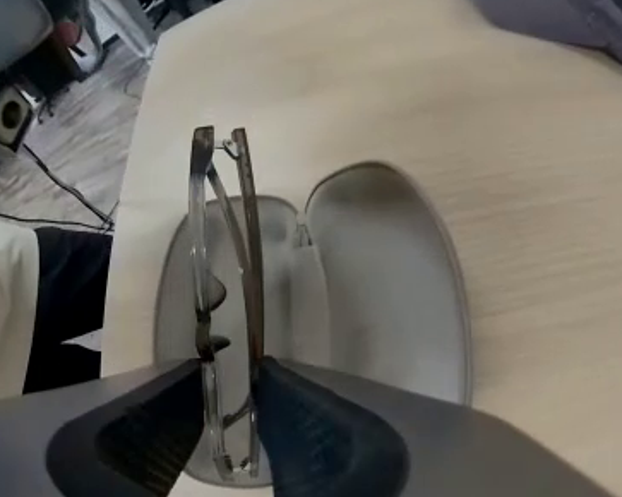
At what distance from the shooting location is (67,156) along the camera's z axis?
1644mm

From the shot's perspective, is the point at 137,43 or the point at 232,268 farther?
the point at 137,43

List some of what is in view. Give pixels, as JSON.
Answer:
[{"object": "open glasses case", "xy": [388, 285]}, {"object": "folded glasses", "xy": [225, 271]}]

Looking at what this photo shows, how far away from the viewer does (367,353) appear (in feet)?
0.510

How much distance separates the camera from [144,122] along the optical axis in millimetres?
251

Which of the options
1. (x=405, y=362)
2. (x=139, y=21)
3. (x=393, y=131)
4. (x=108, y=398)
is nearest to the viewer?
(x=108, y=398)

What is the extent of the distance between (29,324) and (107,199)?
1638mm

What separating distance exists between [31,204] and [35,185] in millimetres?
243

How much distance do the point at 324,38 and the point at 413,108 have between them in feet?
0.410

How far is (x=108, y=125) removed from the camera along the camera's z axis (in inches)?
62.28

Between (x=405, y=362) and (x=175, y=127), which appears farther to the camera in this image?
(x=175, y=127)

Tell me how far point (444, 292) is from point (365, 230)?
6.0cm

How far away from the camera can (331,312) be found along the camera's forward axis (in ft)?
0.536

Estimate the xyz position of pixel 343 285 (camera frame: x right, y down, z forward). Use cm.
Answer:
(2.0, 2.3, 16.6)

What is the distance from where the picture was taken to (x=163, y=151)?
0.755 feet

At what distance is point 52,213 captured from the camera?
147.3 centimetres

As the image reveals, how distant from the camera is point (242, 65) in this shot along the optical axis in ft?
0.779

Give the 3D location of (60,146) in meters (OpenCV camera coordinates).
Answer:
(-2.501, -1.059, 1.730)
